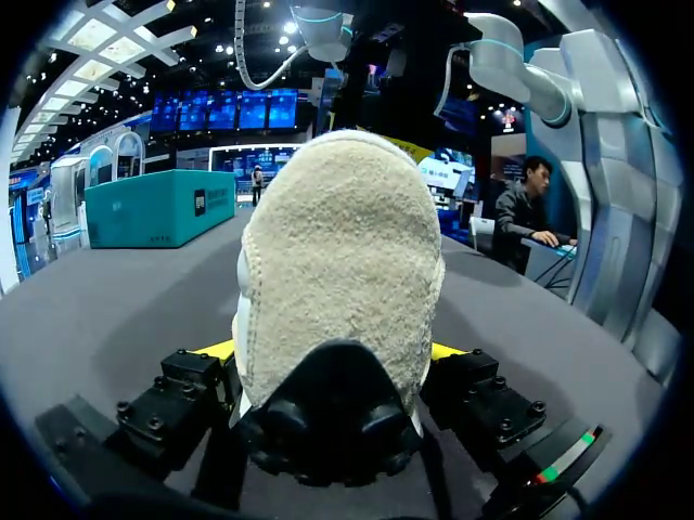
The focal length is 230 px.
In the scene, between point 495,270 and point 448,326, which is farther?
point 495,270

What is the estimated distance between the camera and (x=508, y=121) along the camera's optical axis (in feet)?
9.636

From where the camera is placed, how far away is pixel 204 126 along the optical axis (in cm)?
407.6

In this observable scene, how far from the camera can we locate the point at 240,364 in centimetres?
6.6

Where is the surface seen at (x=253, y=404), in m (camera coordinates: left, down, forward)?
(0.029, 0.049, 0.062)

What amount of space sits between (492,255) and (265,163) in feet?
16.319

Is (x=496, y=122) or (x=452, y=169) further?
(x=496, y=122)

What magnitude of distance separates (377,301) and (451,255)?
1.290ft

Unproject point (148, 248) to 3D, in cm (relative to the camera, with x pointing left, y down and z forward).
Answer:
(36.5, -2.1, 32.4)

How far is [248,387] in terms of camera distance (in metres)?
0.062

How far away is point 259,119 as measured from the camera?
173.57 inches

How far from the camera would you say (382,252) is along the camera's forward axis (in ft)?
0.210

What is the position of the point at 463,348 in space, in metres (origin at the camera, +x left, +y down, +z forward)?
(-0.098, 0.070, 0.153)

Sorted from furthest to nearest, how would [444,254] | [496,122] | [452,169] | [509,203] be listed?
1. [496,122]
2. [452,169]
3. [509,203]
4. [444,254]

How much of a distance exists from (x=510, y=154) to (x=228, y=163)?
236.86 inches

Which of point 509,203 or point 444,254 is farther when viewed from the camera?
point 509,203

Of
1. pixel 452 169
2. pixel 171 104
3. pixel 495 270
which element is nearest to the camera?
pixel 495 270

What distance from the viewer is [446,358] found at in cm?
8.1

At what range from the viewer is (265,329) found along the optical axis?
0.062m

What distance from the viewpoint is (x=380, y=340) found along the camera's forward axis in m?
0.062

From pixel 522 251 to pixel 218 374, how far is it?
139.7cm

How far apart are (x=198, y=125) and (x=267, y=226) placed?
6.079 metres

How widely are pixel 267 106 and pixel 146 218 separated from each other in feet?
18.043
